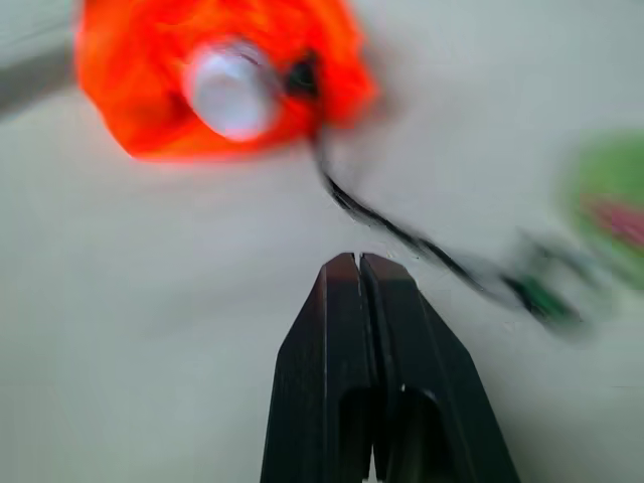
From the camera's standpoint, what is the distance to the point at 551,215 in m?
0.137

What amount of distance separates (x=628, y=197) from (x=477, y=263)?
0.063m

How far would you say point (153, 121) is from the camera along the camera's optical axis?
174 mm

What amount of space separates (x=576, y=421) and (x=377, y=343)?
2.44 inches

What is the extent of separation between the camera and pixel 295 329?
68mm

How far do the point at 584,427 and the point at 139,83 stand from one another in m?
0.192

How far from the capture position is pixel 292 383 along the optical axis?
0.197 feet

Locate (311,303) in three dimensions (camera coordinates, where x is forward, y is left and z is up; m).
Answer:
(0.073, 0.001, -0.012)

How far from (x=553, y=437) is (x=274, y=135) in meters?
0.140

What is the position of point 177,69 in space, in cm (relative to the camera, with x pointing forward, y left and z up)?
(16.6, 5.9, 7.1)

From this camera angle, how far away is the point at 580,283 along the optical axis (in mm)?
120

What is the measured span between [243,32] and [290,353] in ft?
0.481

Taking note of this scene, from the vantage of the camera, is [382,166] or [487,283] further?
[382,166]

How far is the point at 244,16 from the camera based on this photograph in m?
0.166

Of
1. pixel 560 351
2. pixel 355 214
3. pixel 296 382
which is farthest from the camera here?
pixel 355 214

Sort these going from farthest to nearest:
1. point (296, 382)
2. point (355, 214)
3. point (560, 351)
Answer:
point (355, 214) → point (560, 351) → point (296, 382)

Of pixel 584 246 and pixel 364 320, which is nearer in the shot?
pixel 364 320

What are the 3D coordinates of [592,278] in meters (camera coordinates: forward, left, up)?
(0.121, -0.085, -0.012)

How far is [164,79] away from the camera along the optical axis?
0.168 meters

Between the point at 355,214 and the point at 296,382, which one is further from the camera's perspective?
the point at 355,214

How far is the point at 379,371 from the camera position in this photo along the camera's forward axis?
0.063m

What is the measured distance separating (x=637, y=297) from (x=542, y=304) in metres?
0.028

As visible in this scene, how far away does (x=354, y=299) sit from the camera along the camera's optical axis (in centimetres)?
7.2
